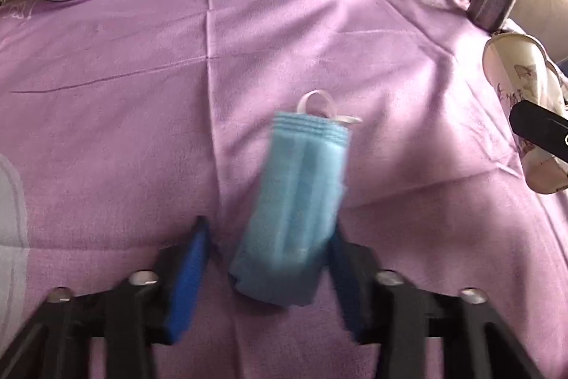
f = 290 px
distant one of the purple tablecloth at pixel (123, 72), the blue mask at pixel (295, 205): purple tablecloth
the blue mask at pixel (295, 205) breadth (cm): 3
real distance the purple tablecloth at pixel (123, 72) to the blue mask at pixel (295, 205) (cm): 16
